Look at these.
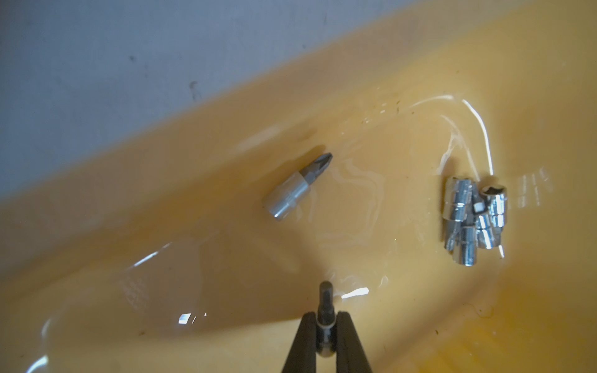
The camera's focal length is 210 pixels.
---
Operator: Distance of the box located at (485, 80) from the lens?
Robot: ~10.6 centimeters
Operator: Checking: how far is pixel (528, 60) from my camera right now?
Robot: ~9.7 centimeters
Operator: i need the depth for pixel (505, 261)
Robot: ~13.9 centimeters
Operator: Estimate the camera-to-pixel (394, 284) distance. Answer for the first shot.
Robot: ~12.3 centimeters
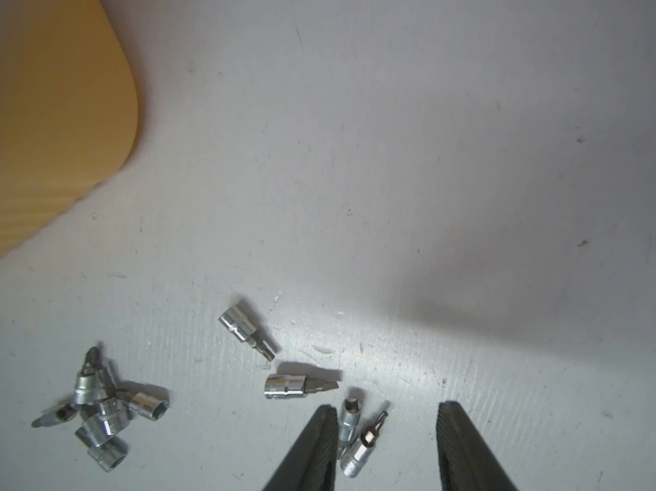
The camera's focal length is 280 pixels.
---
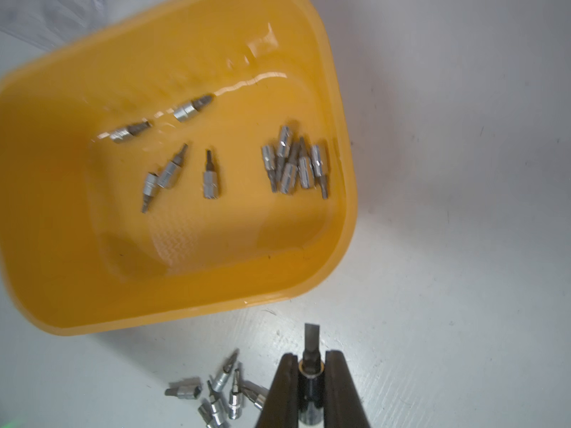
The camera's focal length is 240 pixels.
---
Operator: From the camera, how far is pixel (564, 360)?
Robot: ~16.2 centimeters
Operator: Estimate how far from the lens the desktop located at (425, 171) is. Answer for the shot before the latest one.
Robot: ~11.8 centimeters
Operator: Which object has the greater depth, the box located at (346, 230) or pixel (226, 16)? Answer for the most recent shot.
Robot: pixel (226, 16)
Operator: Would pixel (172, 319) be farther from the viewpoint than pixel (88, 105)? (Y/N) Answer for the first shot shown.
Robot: Y
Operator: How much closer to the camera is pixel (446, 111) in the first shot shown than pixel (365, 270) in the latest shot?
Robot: 7.7 centimeters
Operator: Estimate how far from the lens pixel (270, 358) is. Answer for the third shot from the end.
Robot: ~10.8 centimeters
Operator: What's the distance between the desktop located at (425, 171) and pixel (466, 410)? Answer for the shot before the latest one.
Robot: ~10.9 centimeters
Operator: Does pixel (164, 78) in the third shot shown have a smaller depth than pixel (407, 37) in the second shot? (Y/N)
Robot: N
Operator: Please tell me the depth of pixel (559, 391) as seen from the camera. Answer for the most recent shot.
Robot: ~16.3 centimeters
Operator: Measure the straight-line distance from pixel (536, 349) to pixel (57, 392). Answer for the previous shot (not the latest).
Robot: ~28.1 centimeters
